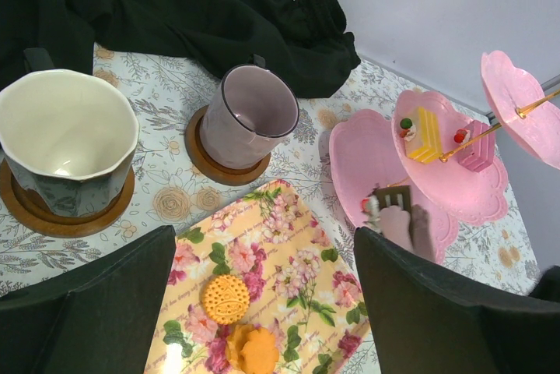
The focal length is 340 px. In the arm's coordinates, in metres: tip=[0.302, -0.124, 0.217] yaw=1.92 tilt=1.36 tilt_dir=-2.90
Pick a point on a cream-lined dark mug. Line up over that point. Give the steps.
Cream-lined dark mug: at (264, 93)
Going straight down, the gripper lands at: (166, 298)
Gap right in the picture ≈ 0.066 m
Gap up in the picture ≈ 0.220 m
Picture right, in the arm's axes = (cos(yaw), sin(yaw)) = (cos(1.92), sin(1.92)) = (-0.342, 0.940)
Picture up, in the arm's axes = (-sin(yaw), cos(yaw)) = (-0.940, -0.342)
Move = gap right × picture right + gap up × picture up = 0.066 × (-0.342, 0.940) + 0.220 × (-0.940, -0.342) = (-0.229, -0.013) m
New position = tip + move = (0.302, -0.124) + (-0.229, -0.013) = (0.073, -0.137) m
Distance to move = √((-0.229)² + (-0.013)²) = 0.229 m
Lined up to begin with (within 0.02 m)? 0.229 ≥ 0.02, so no
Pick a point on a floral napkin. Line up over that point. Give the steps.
Floral napkin: at (260, 241)
Going straight down, the gripper lands at: (166, 298)
Gap right in the picture ≈ 0.096 m
Gap up in the picture ≈ 0.069 m
Picture right, in the arm's axes = (cos(yaw), sin(yaw)) = (cos(1.92), sin(1.92)) = (-0.342, 0.940)
Picture up, in the arm's axes = (-sin(yaw), cos(yaw)) = (-0.940, -0.342)
Move = gap right × picture right + gap up × picture up = 0.096 × (-0.342, 0.940) + 0.069 × (-0.940, -0.342) = (-0.098, 0.067) m
New position = tip + move = (0.302, -0.124) + (-0.098, 0.067) = (0.204, -0.057) m
Distance to move = √((-0.098)² + 0.067²) = 0.119 m
Lined up to begin with (within 0.02 m)? 0.119 ≥ 0.02, so no
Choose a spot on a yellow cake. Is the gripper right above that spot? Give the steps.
Yellow cake: at (422, 144)
Going straight down, the gripper lands at: (166, 298)
Gap right in the picture ≈ 0.246 m
Gap up in the picture ≈ 0.174 m
Picture right, in the arm's axes = (cos(yaw), sin(yaw)) = (cos(1.92), sin(1.92)) = (-0.342, 0.940)
Picture up, in the arm's axes = (-sin(yaw), cos(yaw)) = (-0.940, -0.342)
Move = gap right × picture right + gap up × picture up = 0.246 × (-0.342, 0.940) + 0.174 × (-0.940, -0.342) = (-0.248, 0.172) m
New position = tip + move = (0.302, -0.124) + (-0.248, 0.172) = (0.054, 0.048) m
Distance to move = √((-0.248)² + 0.172²) = 0.302 m
Lined up (within 0.02 m)? 0.302 ≥ 0.02, so no
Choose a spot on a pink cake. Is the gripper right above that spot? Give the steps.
Pink cake: at (477, 153)
Going straight down, the gripper lands at: (166, 298)
Gap right in the picture ≈ 0.350 m
Gap up in the picture ≈ 0.189 m
Picture right, in the arm's axes = (cos(yaw), sin(yaw)) = (cos(1.92), sin(1.92)) = (-0.342, 0.940)
Picture up, in the arm's axes = (-sin(yaw), cos(yaw)) = (-0.940, -0.342)
Move = gap right × picture right + gap up × picture up = 0.350 × (-0.342, 0.940) + 0.189 × (-0.940, -0.342) = (-0.297, 0.264) m
New position = tip + move = (0.302, -0.124) + (-0.297, 0.264) = (0.005, 0.140) m
Distance to move = √((-0.297)² + 0.264²) = 0.397 m
Lined up (within 0.02 m)? 0.397 ≥ 0.02, so no
